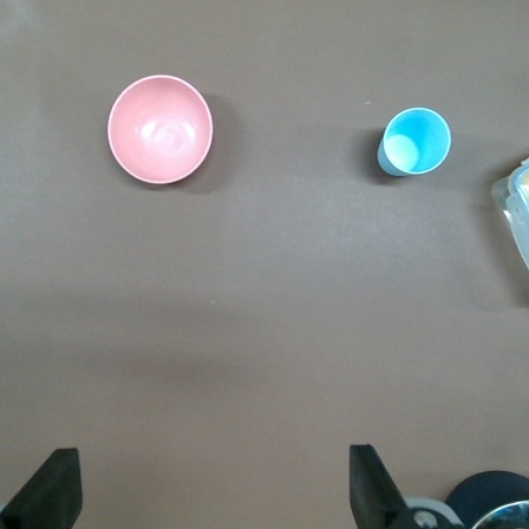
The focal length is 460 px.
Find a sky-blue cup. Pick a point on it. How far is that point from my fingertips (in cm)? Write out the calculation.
Where the fingertips would meet: at (217, 451), depth: about 16.4 cm
Sky-blue cup: at (416, 142), depth: about 59.0 cm
Forward = object depth - fingertip depth = 59.0 - 16.4 = 42.6 cm
Right of the fingertips: about 23.0 cm
Down from the fingertips: about -24.5 cm
Total distance = sqrt(forward^2 + right^2 + down^2) = sqrt(42.6^2 + 23.0^2 + (-24.5)^2) = 54.3 cm
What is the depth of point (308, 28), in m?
0.593
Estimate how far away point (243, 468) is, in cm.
65.3
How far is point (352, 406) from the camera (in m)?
0.635
